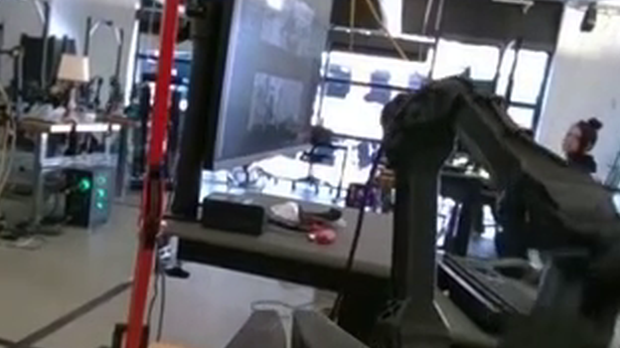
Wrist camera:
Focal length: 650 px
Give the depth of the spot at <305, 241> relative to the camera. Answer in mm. 1145 millimeters
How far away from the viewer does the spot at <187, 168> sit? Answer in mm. 1103 millimeters
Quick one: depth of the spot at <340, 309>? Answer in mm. 1053 millimeters
